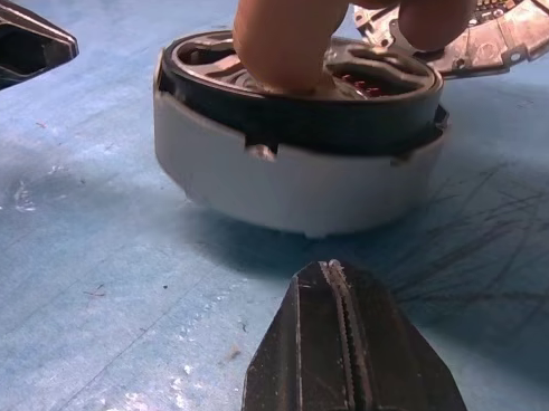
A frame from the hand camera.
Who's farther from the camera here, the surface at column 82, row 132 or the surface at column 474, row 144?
the surface at column 82, row 132

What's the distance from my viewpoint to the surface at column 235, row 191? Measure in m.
0.126 m

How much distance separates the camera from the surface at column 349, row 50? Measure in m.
0.158 m

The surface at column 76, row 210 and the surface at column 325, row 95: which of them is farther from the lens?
the surface at column 76, row 210

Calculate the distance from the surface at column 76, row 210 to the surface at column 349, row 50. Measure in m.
0.117 m

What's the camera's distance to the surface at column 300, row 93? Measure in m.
0.111 m

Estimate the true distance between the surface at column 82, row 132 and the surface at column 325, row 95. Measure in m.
0.150 m

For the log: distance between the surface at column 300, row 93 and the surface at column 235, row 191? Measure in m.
0.033 m

